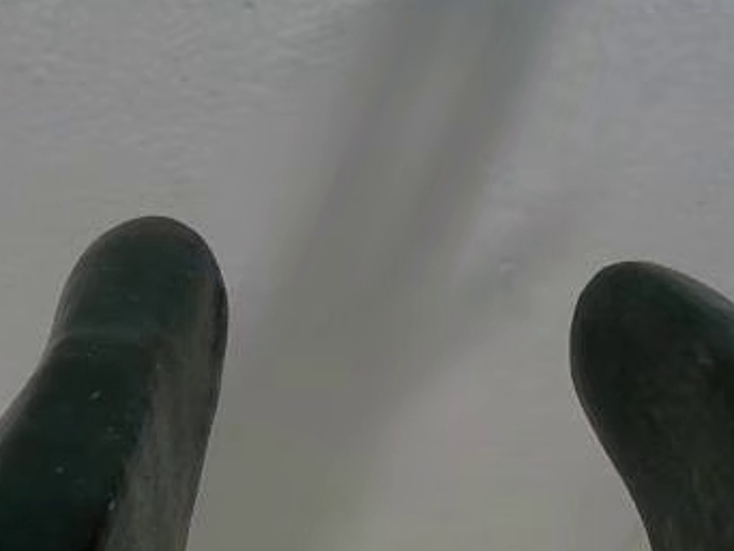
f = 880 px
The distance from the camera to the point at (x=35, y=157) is 10.8 inches.
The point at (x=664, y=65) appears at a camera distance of 11.5 inches.
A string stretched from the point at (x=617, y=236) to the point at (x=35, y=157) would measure 8.8 inches.
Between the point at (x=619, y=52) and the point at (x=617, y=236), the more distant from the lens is the point at (x=617, y=236).
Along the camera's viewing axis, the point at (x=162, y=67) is 10.2 inches out.
